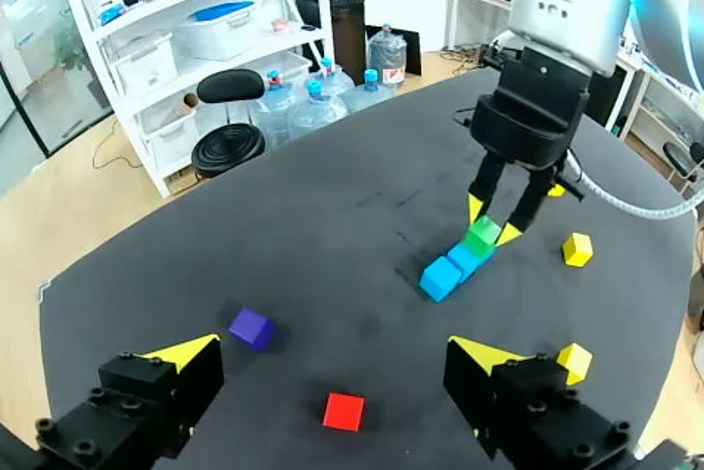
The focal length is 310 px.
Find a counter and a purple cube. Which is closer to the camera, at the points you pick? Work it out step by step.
Counter: pixel (290, 237), depth ≈ 37.7 cm
Purple cube: pixel (252, 329), depth ≈ 27.8 cm
Compare the depths: 27.8 < 37.7
Answer: purple cube
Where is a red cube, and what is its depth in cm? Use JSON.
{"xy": [343, 411], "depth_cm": 22.6}
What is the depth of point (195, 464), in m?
0.213
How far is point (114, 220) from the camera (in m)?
1.441
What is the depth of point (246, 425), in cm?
24.3
